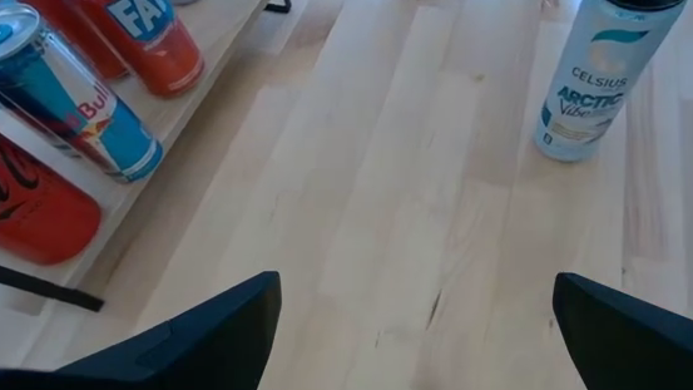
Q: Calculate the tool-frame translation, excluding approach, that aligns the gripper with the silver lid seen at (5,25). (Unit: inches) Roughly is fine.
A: 10 to the left / 3 up
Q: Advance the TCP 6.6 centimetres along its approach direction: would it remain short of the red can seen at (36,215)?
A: yep
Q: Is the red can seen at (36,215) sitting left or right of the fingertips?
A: left
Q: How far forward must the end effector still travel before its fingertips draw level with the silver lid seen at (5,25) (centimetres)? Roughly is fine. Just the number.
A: 18
